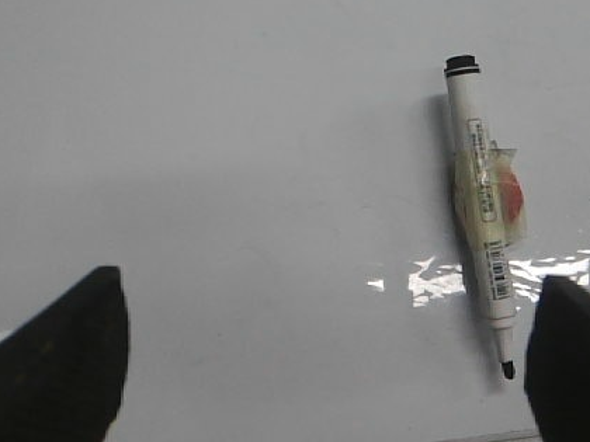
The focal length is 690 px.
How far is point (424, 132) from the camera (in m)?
0.33
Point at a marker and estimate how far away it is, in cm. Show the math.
Pixel: (478, 181)
Edge pixels: (467, 55), (491, 326)
Size in the image = √((491 - 467)² + (326 - 55)²) = 272 px
True size ≈ 11.7 cm
Distance from the camera = focal length × true size / size in the image = 690 × 11.7 / 272 = 29.7 cm
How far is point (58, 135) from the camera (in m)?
0.32
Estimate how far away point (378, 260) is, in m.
0.32
